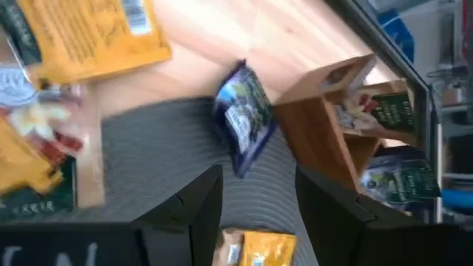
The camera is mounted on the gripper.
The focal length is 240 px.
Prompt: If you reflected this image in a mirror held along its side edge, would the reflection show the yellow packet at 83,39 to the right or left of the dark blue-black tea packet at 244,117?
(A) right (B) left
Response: (A) right

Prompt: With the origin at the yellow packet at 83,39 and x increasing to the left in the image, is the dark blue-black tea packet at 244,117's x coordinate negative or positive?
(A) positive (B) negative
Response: (B) negative

